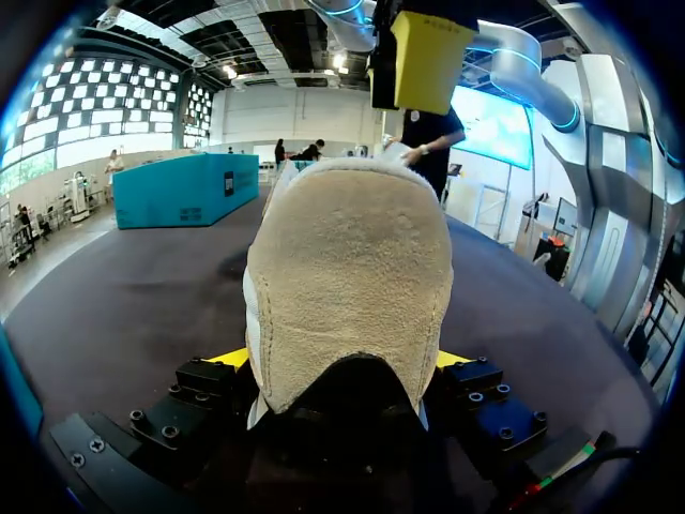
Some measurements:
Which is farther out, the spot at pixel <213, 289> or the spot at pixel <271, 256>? The spot at pixel <213, 289> is more distant.
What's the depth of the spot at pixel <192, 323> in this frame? Depth: 15.0 centimeters.
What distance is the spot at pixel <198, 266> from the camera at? I'd say 23.7 centimeters.
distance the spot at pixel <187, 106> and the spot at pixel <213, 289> Just about 742.5 centimeters.
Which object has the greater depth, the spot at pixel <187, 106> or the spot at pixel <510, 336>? The spot at pixel <187, 106>, it's more distant.
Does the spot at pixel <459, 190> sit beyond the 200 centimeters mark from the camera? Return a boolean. True
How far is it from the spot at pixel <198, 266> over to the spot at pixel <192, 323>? Around 11.2 centimeters.
